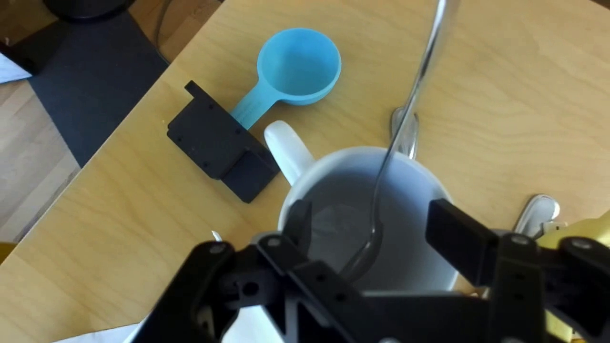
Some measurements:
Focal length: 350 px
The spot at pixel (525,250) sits 114 mm from the camera.
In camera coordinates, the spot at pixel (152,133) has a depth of 316 mm.
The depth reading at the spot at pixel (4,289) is 283 mm.
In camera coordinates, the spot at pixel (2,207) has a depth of 1080 mm.
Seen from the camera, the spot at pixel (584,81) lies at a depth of 336 mm.
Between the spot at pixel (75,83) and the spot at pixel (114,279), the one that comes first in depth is the spot at pixel (114,279).
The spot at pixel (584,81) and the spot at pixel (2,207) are 1431 mm apart.
